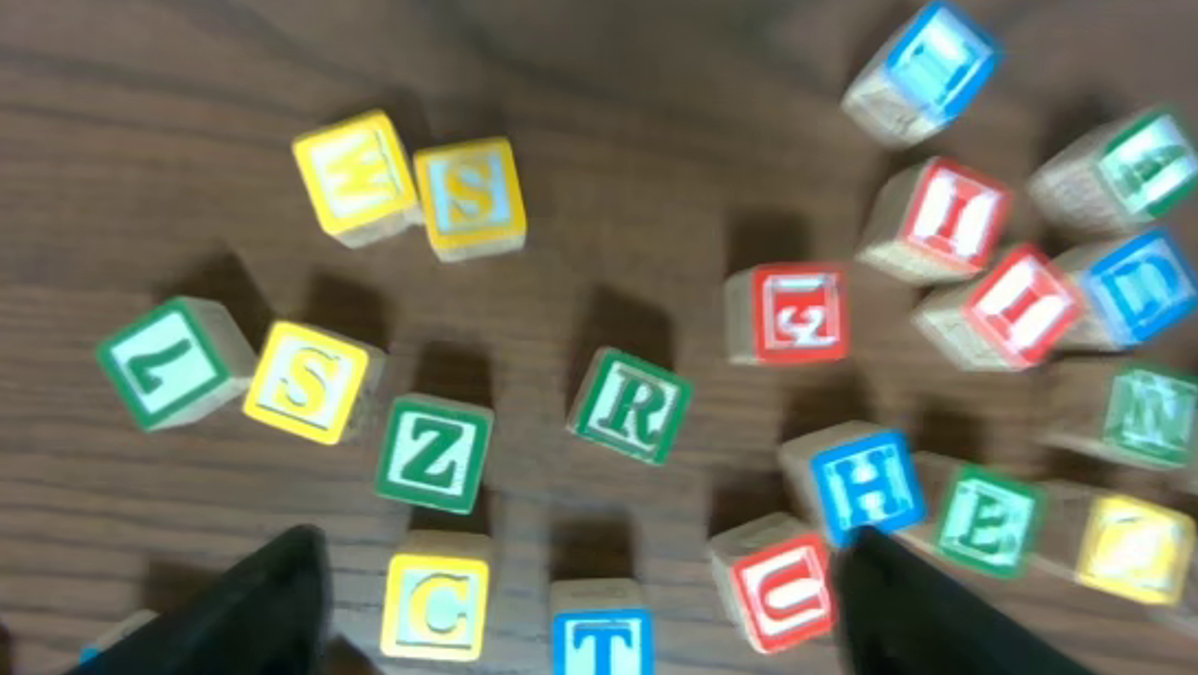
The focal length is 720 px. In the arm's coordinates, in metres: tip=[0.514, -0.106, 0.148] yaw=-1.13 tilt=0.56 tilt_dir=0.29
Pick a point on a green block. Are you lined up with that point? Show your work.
Green block: pixel (436, 432)
Where the gripper would land: (530, 453)
Offset right in the image ≈ -0.030 m
Offset up in the image ≈ 0.010 m
Image right, in the arm's axes = (cos(yaw), sin(yaw)) = (cos(-1.13), sin(-1.13)) = (0.427, -0.904)
Image up, in the arm's axes = (-sin(yaw), cos(yaw)) = (0.904, 0.427)
Move = offset right × image right + offset up × image up = -0.030 × (0.427, -0.904) + 0.010 × (0.904, 0.427) = (-0.004, 0.031) m
Target = tip + move = (0.514, -0.106) + (-0.004, 0.031) = (0.510, -0.075) m
Distance to move = √((-0.004)² + 0.031²) = 0.031 m
Lined up (within 0.02 m)? 0.031 ≥ 0.02, so no
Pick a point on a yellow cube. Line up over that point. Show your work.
Yellow cube: pixel (1139, 535)
Where the gripper would land: (530, 453)
Offset right in the image ≈ 0.196 m
Offset up in the image ≈ -0.023 m
Image right, in the arm's axes = (cos(yaw), sin(yaw)) = (cos(-1.13), sin(-1.13)) = (0.427, -0.904)
Image up, in the arm's axes = (-sin(yaw), cos(yaw)) = (0.904, 0.427)
Move = offset right × image right + offset up × image up = 0.196 × (0.427, -0.904) + (-0.023) × (0.904, 0.427) = (0.063, -0.187) m
Target = tip + move = (0.514, -0.106) + (0.063, -0.187) = (0.577, -0.293) m
Distance to move = √(0.063² + (-0.187)²) = 0.197 m
Lined up before moving (within 0.02 m)? 0.197 ≥ 0.02, so no
